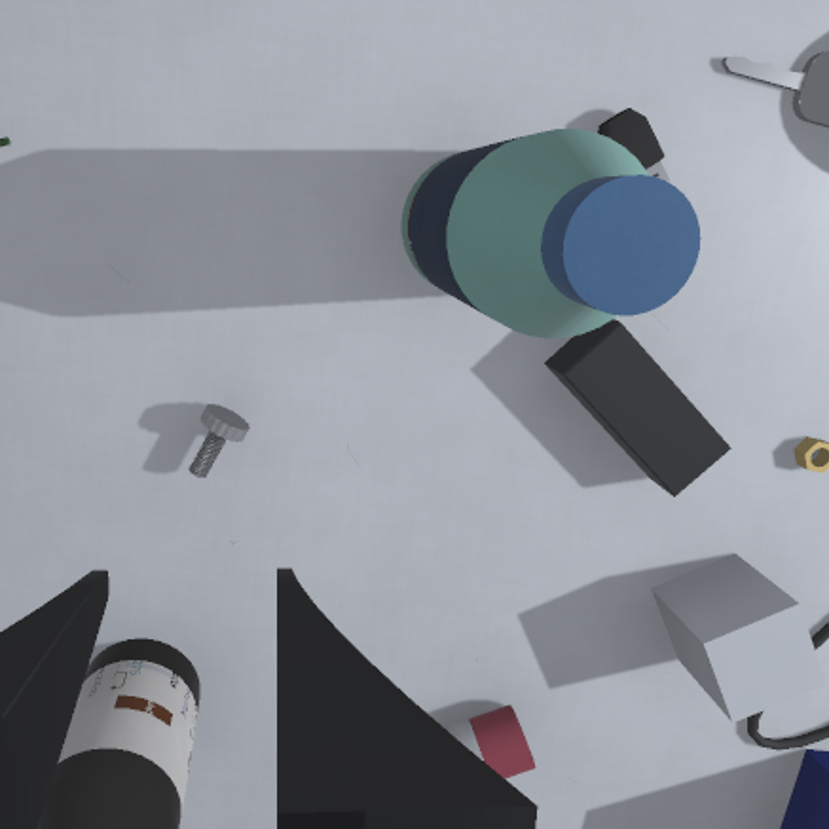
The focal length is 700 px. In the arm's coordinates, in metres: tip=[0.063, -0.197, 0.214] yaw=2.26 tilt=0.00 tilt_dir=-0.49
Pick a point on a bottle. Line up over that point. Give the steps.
Bottle: pixel (126, 750)
Spot straight below the gripper: (232, 408)
Offset right in the picture ≈ -0.035 m
Offset up in the picture ≈ -0.105 m
Picture right, in the arm's axes = (cos(yaw), sin(yaw)) = (cos(2.26), sin(2.26)) = (-0.636, 0.772)
Picture up, in the arm's axes = (-sin(yaw), cos(yaw)) = (-0.772, -0.636)
Move = offset right × picture right + offset up × picture up = -0.035 × (-0.636, 0.772) + (-0.105) × (-0.772, -0.636) = (0.103, 0.040) m
Goal = tip + move = (0.063, -0.197) + (0.103, 0.040) = (0.166, -0.157) m
Distance to move = √(0.103² + 0.040²) = 0.110 m
Already lined up (within 0.02 m)? 0.110 ≥ 0.02, so no
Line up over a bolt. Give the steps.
Bolt: pixel (215, 441)
Spot straight below the gripper: (232, 408)
Offset right in the picture ≈ -0.006 m
Offset up in the picture ≈ -0.009 m
Picture right, in the arm's axes = (cos(yaw), sin(yaw)) = (cos(2.26), sin(2.26)) = (-0.636, 0.772)
Picture up, in the arm's axes = (-sin(yaw), cos(yaw)) = (-0.772, -0.636)
Move = offset right × picture right + offset up × picture up = -0.006 × (-0.636, 0.772) + (-0.009) × (-0.772, -0.636) = (0.011, 0.001) m
Goal = tip + move = (0.063, -0.197) + (0.011, 0.001) = (0.074, -0.196) m
Distance to move = √(0.011² + 0.001²) = 0.011 m
Already lined up (within 0.02 m)? 0.011 < 0.02, so yes
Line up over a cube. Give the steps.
Cube: pixel (738, 636)
Spot straight below the gripper: (232, 408)
Offset right in the picture ≈ 0.198 m
Offset up in the picture ≈ -0.082 m
Picture right, in the arm's axes = (cos(yaw), sin(yaw)) = (cos(2.26), sin(2.26)) = (-0.636, 0.772)
Picture up, in the arm's axes = (-sin(yaw), cos(yaw)) = (-0.772, -0.636)
Move = offset right × picture right + offset up × picture up = 0.198 × (-0.636, 0.772) + (-0.082) × (-0.772, -0.636) = (-0.063, 0.205) m
Goal = tip + move = (0.063, -0.197) + (-0.063, 0.205) = (0.000, 0.008) m
Distance to move = √((-0.063)² + 0.205²) = 0.214 m
Already lined up (within 0.02 m)? 0.214 ≥ 0.02, so no
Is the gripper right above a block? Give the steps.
Block: pixel (638, 405)
Spot straight below the gripper: (232, 408)
Offset right in the picture ≈ 0.158 m
Offset up in the picture ≈ 0.007 m
Picture right, in the arm's axes = (cos(yaw), sin(yaw)) = (cos(2.26), sin(2.26)) = (-0.636, 0.772)
Picture up, in the arm's axes = (-sin(yaw), cos(yaw)) = (-0.772, -0.636)
Move = offset right × picture right + offset up × picture up = 0.158 × (-0.636, 0.772) + 0.007 × (-0.772, -0.636) = (-0.106, 0.118) m
Goal = tip + move = (0.063, -0.197) + (-0.106, 0.118) = (-0.043, -0.079) m
Distance to move = √((-0.106)² + 0.118²) = 0.159 m
Lined up (within 0.02 m)? 0.159 ≥ 0.02, so no
